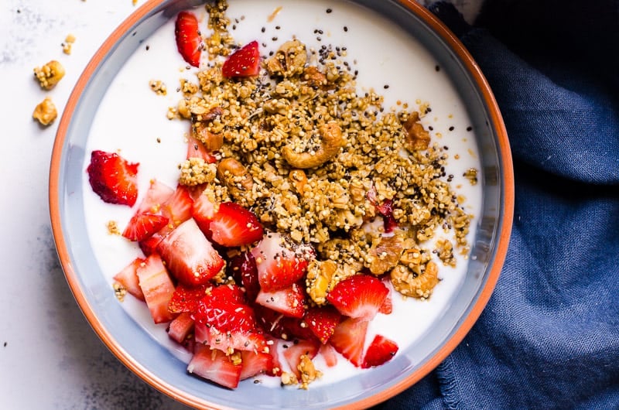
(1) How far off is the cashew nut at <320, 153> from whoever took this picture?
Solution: About 0.356m from the camera.
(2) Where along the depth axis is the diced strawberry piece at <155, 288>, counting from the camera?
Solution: Close to 0.360m.
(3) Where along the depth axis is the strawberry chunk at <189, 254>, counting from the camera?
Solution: The camera is 0.354m from the strawberry chunk at <189, 254>.
